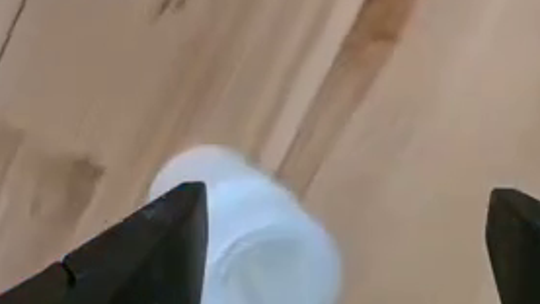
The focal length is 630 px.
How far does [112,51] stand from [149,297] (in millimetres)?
107

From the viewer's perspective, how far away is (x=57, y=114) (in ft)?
0.57

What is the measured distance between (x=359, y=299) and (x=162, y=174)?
0.264ft

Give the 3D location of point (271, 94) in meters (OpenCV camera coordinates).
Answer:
(0.001, -0.018, 0.190)

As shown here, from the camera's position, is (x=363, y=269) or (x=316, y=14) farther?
(x=363, y=269)

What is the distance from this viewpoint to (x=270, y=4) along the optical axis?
0.606 feet

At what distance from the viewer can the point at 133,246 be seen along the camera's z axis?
0.08 m

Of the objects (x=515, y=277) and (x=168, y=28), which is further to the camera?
(x=168, y=28)

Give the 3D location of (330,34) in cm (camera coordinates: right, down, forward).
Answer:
(1.9, -3.6, 19.2)

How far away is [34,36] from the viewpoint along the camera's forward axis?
167 millimetres

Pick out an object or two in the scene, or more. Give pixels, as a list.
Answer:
- standing white bottle [254,266]

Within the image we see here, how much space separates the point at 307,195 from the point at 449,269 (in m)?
0.06

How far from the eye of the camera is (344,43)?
7.63 inches

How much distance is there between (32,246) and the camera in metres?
0.18

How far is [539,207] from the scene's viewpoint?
9.5 cm

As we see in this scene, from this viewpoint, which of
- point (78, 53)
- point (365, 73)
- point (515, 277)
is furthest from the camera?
point (365, 73)

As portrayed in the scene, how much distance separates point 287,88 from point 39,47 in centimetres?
7.1

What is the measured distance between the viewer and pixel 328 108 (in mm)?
197
